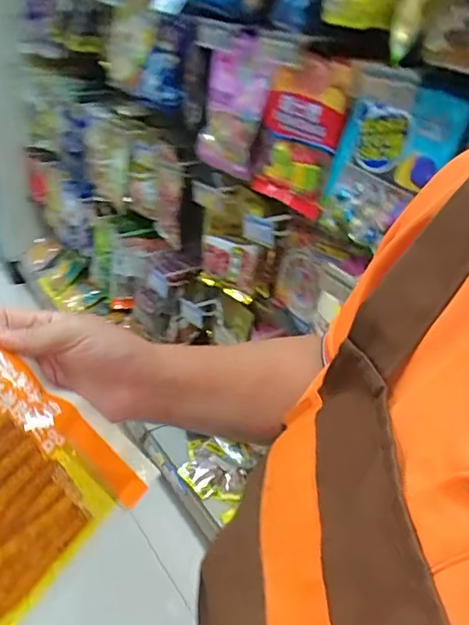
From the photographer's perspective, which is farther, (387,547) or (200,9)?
(200,9)

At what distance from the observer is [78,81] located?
5.449ft

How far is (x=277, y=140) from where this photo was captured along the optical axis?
899 millimetres

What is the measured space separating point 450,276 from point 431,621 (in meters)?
0.15

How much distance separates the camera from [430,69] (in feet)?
2.31

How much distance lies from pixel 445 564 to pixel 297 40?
0.74 metres

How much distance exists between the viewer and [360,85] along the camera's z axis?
69.2 cm

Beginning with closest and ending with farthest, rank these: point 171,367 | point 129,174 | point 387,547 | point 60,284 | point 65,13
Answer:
point 387,547, point 171,367, point 129,174, point 65,13, point 60,284

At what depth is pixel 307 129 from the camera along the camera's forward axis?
2.845 feet

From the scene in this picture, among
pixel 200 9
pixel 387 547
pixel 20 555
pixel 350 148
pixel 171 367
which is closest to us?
pixel 387 547

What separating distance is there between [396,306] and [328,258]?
0.78 metres

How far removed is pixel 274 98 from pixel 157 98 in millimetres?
383

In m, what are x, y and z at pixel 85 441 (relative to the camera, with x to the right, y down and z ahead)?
(-0.107, 0.092, 0.356)

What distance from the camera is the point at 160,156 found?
1179 mm

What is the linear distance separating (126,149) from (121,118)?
0.08 metres

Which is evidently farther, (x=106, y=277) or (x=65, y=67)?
(x=65, y=67)

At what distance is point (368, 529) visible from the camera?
23.0 centimetres

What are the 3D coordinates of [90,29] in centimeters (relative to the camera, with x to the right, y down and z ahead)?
(-40.4, -78.9, 139.0)

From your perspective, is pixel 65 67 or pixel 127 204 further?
pixel 65 67

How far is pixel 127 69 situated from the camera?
4.017 ft

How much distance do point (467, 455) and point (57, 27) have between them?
6.011 feet

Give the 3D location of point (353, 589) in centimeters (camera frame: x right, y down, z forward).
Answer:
(5.0, 11.8, 22.3)

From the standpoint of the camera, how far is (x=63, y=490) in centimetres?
33.0
